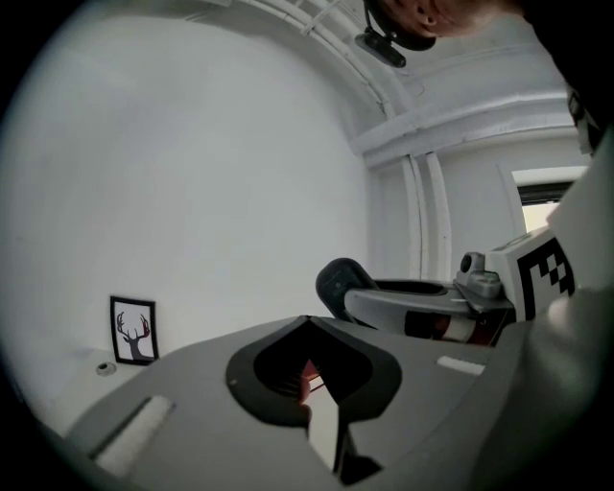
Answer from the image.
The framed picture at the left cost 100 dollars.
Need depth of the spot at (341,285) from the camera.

14.2 cm

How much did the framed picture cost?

100 dollars

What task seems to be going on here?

Possibly handling a gripper device

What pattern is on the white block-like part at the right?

It has a black and white pattern of squares, like a printed marker.

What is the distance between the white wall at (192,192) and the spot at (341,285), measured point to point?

53.3 cm

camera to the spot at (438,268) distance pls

73.8 cm

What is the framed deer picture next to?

It is next to the white wall.

